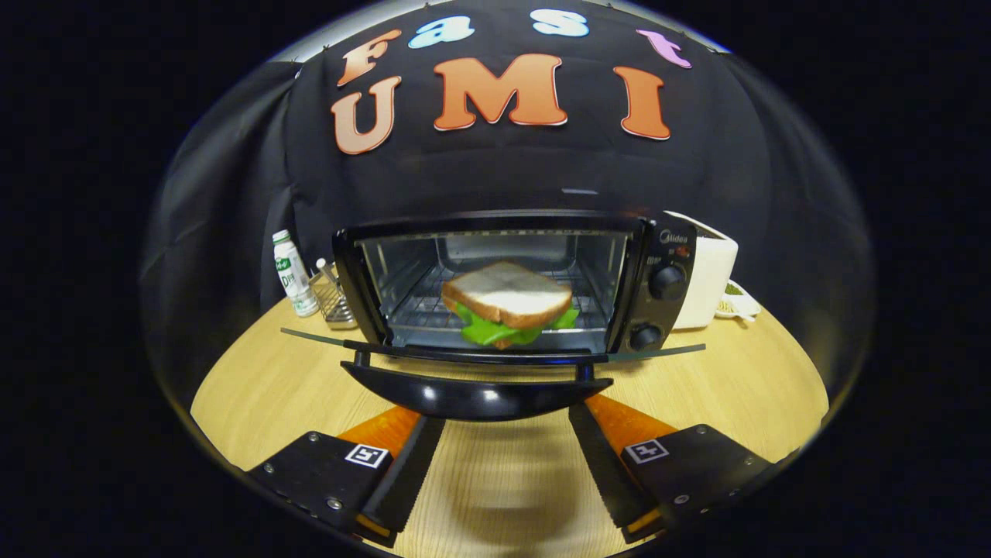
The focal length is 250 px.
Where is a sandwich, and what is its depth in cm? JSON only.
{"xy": [511, 303], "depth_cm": 20.4}
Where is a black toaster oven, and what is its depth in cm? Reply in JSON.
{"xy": [404, 264], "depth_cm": 28.7}
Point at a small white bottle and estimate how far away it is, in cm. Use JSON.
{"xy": [290, 268], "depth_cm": 33.1}
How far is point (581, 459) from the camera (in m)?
0.17
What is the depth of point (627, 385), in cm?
23.3
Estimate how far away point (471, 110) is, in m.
0.48
